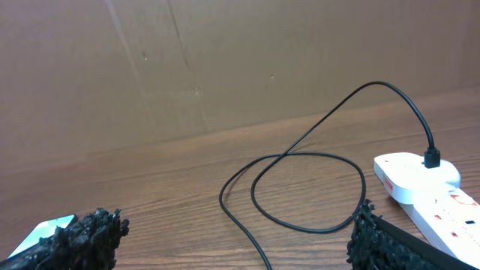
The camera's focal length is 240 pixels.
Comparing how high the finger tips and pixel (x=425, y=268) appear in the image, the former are higher.
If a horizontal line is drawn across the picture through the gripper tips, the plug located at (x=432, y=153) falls above it.
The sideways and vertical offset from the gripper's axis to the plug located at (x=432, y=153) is 0.214 m to the right and 0.059 m down.
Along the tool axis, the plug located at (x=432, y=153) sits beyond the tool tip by 0.163 m.
